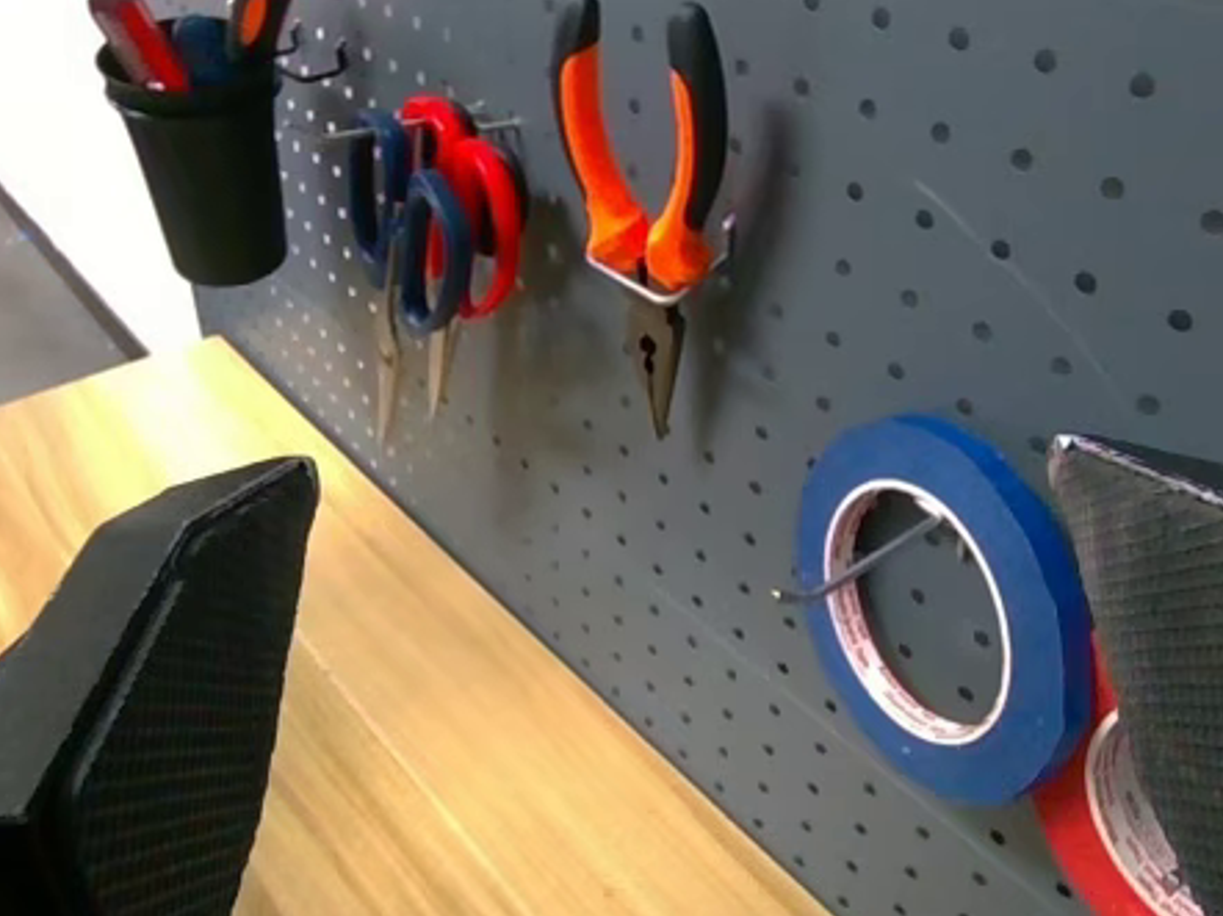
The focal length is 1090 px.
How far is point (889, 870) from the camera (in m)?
0.408
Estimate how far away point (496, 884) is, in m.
0.463
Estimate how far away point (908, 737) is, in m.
0.322
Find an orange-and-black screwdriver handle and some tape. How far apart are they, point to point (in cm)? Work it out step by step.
Orange-and-black screwdriver handle: at (679, 253), depth ≈ 32.1 cm
Tape: at (986, 762), depth ≈ 29.6 cm
Offset across the image ≈ 16.5 cm
Depth offset = 32.1 − 29.6 = 2.5 cm
Total distance = √(offset across the image² + depth offset²) = √(16.5² + 2.5²) = 16.7 cm
